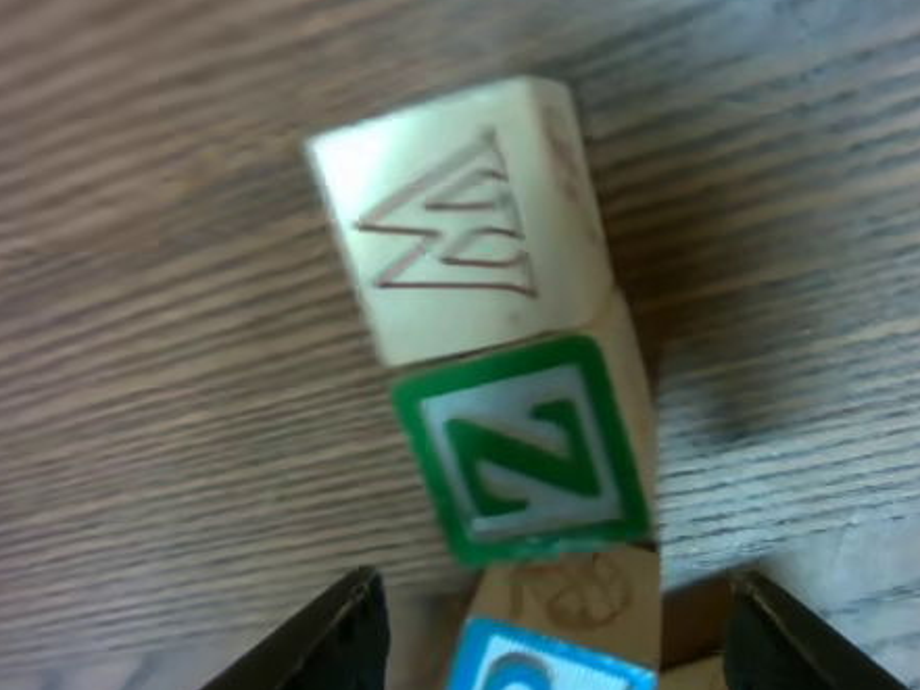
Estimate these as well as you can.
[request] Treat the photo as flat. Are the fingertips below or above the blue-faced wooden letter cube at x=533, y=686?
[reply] The fingertips appear above the blue-faced wooden letter cube at x=533, y=686 in the photo.
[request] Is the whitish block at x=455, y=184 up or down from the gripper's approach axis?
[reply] Go up.
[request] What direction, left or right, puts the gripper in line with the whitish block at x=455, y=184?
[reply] Easy: left.
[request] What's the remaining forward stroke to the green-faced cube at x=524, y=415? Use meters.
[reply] 0.006 meters ahead.
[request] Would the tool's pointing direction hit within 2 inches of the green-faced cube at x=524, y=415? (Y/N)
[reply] Y
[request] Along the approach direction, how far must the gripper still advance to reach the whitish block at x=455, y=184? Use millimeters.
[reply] 11 millimeters in the pointing direction.
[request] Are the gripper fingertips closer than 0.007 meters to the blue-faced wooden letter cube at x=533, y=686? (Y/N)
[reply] N
